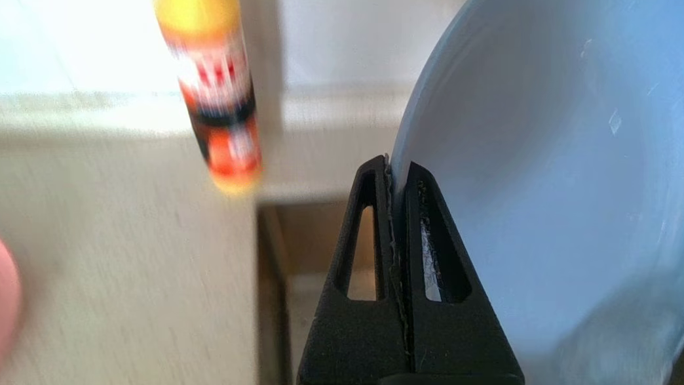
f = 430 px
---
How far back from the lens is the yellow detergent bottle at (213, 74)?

32.2cm

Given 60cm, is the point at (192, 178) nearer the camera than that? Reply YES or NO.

YES

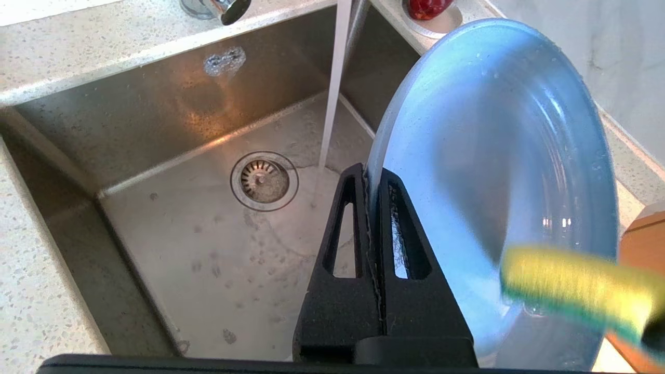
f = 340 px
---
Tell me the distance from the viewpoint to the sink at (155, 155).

50.4cm

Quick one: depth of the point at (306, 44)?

51.8cm

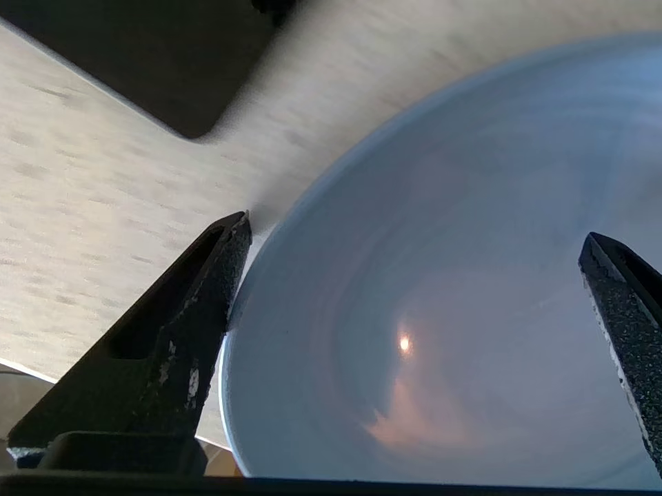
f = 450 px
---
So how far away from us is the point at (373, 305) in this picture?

14.7cm

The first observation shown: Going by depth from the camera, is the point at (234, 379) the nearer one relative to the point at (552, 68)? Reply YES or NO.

NO

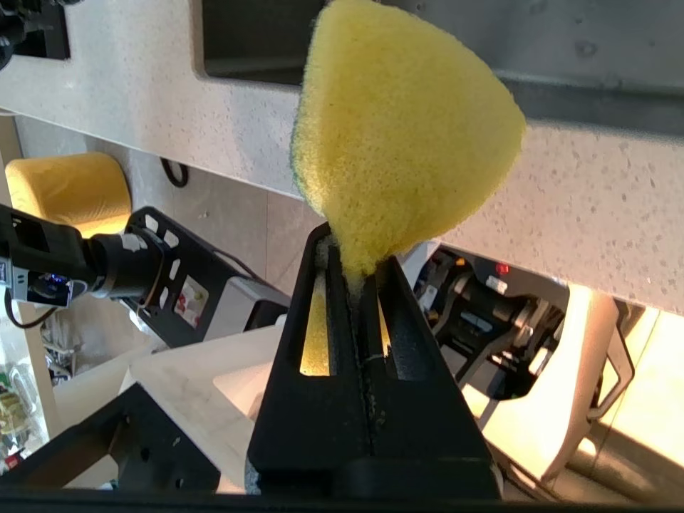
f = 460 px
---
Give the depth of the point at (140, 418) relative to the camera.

28.3cm

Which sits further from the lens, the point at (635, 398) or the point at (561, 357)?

the point at (635, 398)

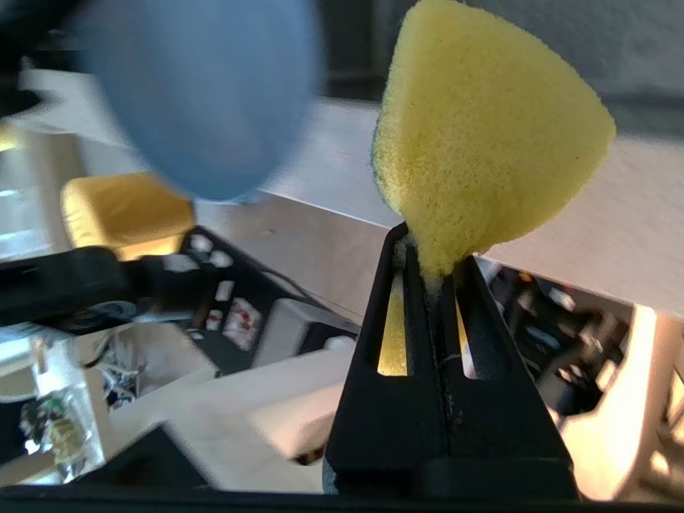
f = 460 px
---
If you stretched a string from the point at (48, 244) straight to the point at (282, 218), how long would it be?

86.2cm

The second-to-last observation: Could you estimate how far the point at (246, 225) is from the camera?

176.2cm

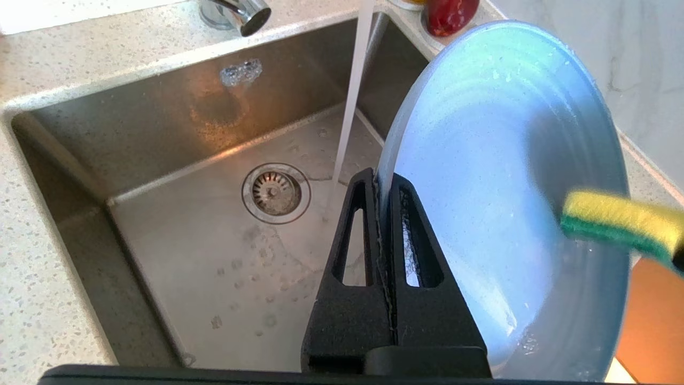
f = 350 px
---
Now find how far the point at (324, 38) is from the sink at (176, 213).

33.3cm

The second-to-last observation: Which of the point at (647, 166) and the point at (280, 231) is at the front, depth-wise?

the point at (647, 166)

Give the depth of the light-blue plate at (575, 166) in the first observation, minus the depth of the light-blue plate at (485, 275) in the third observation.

3.2cm

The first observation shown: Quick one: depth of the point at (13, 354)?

33.1cm

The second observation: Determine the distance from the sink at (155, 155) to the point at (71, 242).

21.3cm

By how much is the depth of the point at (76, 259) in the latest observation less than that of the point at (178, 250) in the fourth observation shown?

31.1cm

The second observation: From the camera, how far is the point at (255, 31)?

43.9cm

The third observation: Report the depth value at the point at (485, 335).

15.6cm

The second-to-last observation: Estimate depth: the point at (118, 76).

33.8cm

